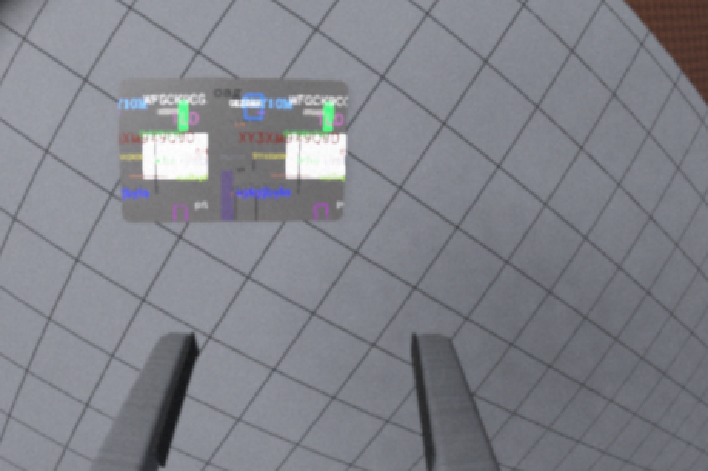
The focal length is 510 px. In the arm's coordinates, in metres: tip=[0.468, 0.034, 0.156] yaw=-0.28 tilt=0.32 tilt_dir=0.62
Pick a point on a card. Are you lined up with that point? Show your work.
Card: pixel (231, 150)
Spot straight below the gripper: (271, 210)
Error right in the picture ≈ -0.014 m
Error up in the picture ≈ 0.024 m
Picture right, in the arm's axes = (cos(yaw), sin(yaw)) = (cos(-0.28), sin(-0.28)) = (0.961, -0.276)
Picture up, in the arm's axes = (-sin(yaw), cos(yaw)) = (0.276, 0.961)
Move = error right × picture right + error up × picture up = -0.014 × (0.961, -0.276) + 0.024 × (0.276, 0.961) = (-0.007, 0.027) m
New position = tip + move = (0.468, 0.034) + (-0.007, 0.027) = (0.461, 0.061) m
Distance to move = √((-0.007)² + 0.027²) = 0.028 m
Lined up (within 0.02 m)? 0.028 ≥ 0.02, so no
